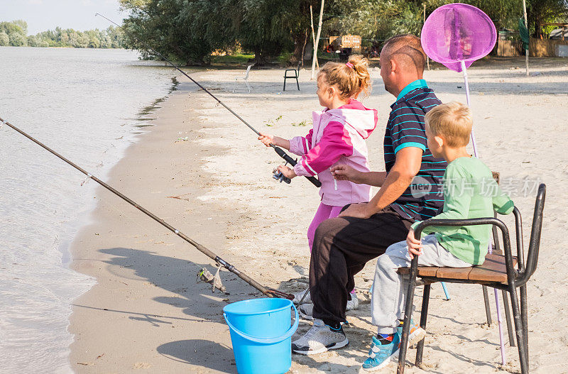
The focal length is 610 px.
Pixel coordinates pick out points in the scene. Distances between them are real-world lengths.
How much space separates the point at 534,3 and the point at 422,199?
3589cm

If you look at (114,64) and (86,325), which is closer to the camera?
(86,325)

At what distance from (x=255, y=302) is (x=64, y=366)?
3.64ft

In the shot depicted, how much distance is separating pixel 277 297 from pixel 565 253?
2.24 m

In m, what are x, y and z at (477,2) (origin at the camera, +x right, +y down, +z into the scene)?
(9.09, -8.67, 28.80)

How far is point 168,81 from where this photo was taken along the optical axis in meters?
30.9

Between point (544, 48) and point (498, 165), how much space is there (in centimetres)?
3084

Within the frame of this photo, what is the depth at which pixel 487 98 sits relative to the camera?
14.6m

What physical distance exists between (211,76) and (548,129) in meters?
25.1

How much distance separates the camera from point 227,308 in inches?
117

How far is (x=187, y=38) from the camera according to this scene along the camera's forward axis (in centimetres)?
4256

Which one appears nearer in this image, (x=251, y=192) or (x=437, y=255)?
(x=437, y=255)

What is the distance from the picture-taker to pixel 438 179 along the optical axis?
3.05 meters

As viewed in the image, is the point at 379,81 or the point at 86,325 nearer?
the point at 86,325

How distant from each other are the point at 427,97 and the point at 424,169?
1.21 ft

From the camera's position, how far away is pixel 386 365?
297cm

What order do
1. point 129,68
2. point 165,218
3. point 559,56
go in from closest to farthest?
1. point 165,218
2. point 559,56
3. point 129,68

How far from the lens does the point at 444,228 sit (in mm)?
2613

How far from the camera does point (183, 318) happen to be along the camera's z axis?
3.77 metres

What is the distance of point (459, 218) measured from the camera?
2.54 meters

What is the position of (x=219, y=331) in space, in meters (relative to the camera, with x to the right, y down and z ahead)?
(-0.38, 0.84, 3.55)

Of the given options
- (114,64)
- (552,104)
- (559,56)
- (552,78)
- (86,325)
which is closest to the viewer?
(86,325)

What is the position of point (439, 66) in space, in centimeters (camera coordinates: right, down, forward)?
(792, -616, 3127)
